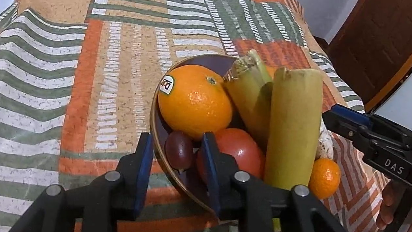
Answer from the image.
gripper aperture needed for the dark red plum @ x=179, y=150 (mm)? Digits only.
20

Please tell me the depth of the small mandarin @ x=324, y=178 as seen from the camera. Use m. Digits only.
0.117

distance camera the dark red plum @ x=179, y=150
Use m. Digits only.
0.132

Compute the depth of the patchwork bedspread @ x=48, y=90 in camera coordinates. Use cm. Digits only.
16.3

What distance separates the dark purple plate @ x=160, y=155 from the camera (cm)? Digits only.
13.6

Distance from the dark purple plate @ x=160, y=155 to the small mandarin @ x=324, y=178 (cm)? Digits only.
13.4

